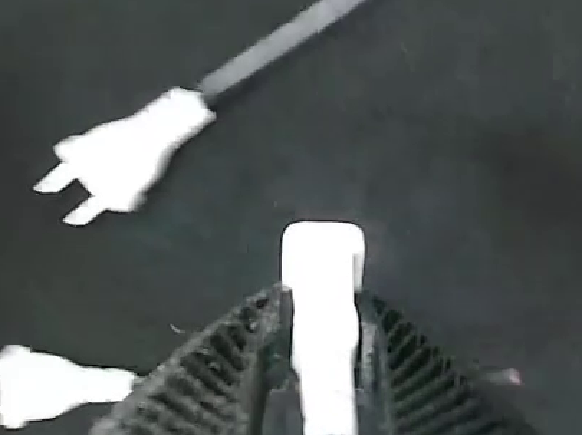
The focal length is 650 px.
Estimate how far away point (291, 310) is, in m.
0.13
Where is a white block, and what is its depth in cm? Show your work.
Position in the image: (322, 259)
Opposite edges: (292, 343), (358, 343)
Span in the image = 358 − 292 = 66 px
Physical span ≈ 1.3 cm
Depth = focal length × physical span ÷ span in the image = 650 × 1.3 ÷ 66 = 12.8 cm
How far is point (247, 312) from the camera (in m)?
0.12
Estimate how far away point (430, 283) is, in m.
0.21
